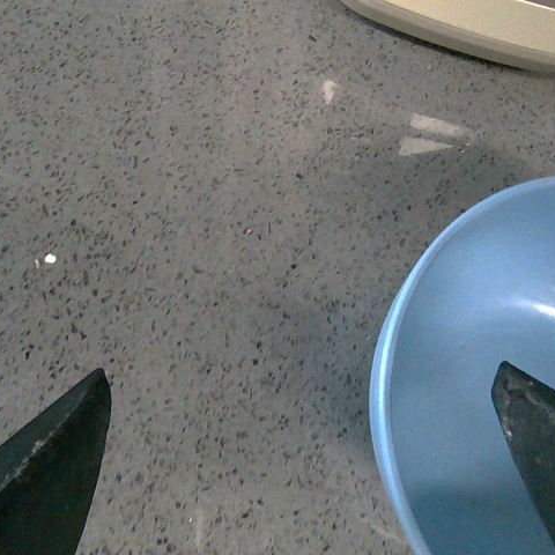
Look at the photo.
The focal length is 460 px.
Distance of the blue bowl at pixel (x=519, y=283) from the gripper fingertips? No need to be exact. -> I estimate 110mm.
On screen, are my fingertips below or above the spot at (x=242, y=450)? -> In the picture, the fingertips are above the spot at (x=242, y=450).
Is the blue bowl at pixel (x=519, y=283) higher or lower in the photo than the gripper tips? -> The blue bowl at pixel (x=519, y=283) is higher in the photo.
